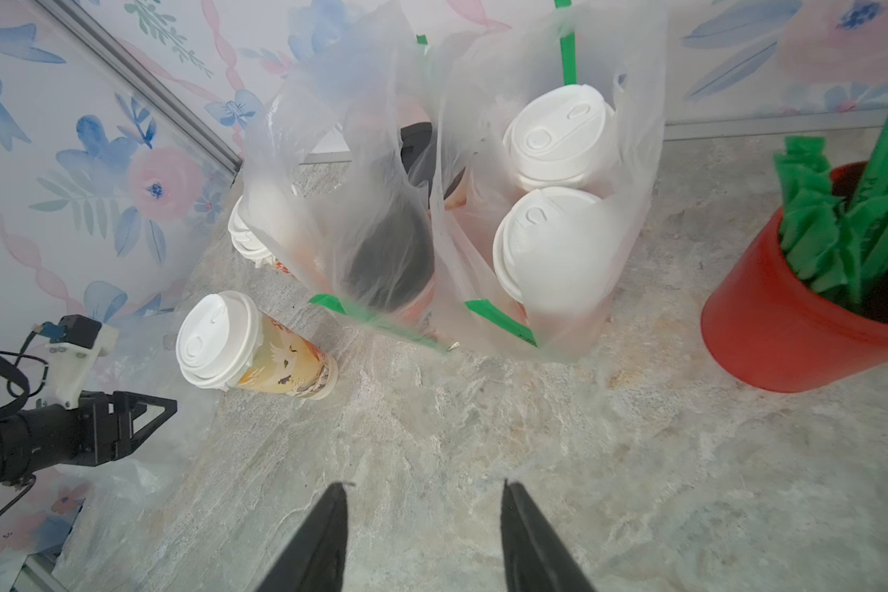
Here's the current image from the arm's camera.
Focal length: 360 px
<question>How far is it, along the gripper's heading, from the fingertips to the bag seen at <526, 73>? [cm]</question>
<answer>24.8 cm</answer>
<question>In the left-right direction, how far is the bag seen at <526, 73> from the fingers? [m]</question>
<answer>0.069 m to the right</answer>
